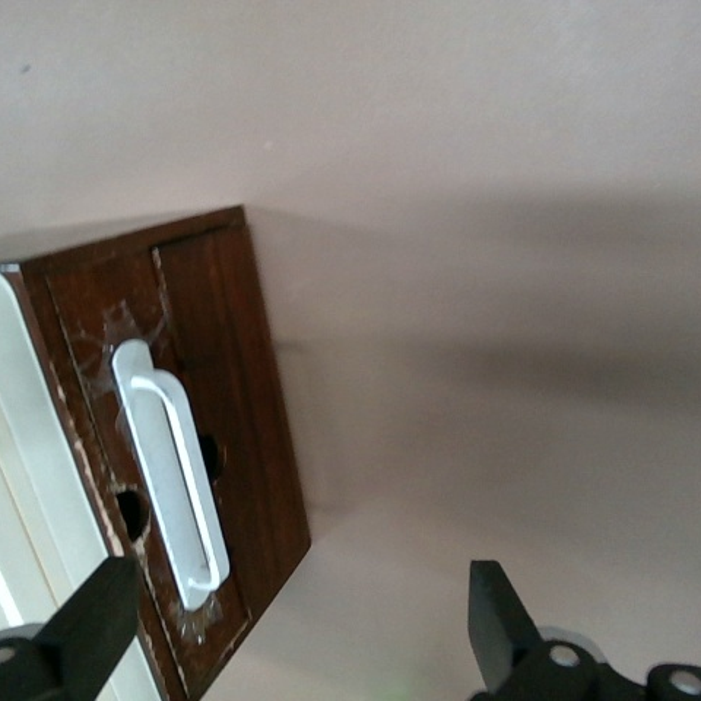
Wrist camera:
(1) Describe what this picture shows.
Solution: A dark brown wooden piece with a pale handle and two holes sits against a plain light surface, with black gripper fingers at the bottom edge.
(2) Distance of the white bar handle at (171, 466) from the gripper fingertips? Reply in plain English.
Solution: Around 249 mm to the white bar handle at (171, 466).
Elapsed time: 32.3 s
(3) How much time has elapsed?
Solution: 32.3 seconds
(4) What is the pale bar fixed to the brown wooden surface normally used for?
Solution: It is a handle, used for gripping and pulling something open or shut.
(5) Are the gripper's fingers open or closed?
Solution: The gripper's fingers are open, with a wide gap between them.
